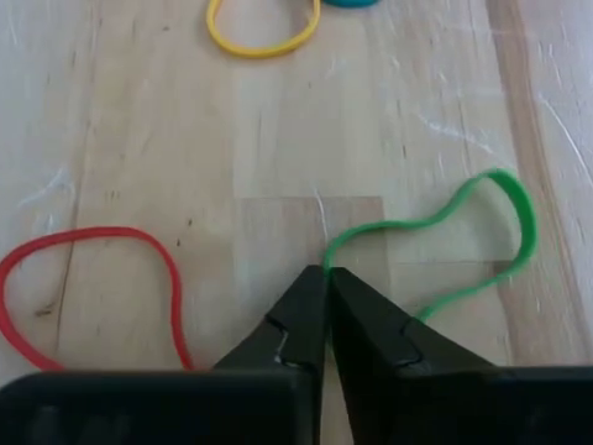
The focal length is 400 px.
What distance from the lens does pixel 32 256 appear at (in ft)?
0.35

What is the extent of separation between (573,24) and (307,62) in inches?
3.78

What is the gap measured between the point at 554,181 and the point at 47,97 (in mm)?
157

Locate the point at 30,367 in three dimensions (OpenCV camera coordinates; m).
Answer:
(-0.068, 0.037, 0.101)

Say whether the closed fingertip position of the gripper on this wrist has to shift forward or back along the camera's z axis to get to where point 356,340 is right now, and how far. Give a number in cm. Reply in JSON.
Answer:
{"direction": "back", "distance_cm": 2.9}

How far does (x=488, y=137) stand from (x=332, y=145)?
50 mm

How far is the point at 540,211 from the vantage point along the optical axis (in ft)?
0.40

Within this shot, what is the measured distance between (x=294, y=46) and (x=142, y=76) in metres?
0.05

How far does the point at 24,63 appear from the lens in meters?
0.12

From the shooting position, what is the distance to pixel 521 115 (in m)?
0.13

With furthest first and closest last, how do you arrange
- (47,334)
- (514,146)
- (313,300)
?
(514,146), (47,334), (313,300)

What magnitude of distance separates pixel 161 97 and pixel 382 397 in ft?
0.34

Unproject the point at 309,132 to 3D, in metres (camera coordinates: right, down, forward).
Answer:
(0.004, -0.027, 0.122)

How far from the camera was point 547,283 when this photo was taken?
11.5 cm

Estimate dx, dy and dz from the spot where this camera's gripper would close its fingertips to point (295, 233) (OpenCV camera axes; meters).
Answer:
(-0.010, -0.015, 0.005)

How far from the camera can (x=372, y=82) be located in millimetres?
128

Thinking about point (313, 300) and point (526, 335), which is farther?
point (526, 335)

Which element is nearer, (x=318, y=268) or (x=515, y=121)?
(x=318, y=268)

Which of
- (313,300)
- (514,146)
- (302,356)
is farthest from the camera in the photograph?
(514,146)

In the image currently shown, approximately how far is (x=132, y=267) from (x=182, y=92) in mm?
55

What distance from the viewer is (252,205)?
0.12 m

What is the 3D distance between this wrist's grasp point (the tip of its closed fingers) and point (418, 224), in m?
0.03

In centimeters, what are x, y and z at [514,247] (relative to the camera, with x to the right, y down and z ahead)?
(6.4, 0.7, 11.7)

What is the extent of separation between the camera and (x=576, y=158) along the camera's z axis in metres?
0.13

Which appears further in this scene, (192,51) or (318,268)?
(192,51)

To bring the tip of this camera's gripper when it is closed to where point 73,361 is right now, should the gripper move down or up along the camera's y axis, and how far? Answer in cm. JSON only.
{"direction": "down", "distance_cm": 1.7}

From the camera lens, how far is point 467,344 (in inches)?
4.32
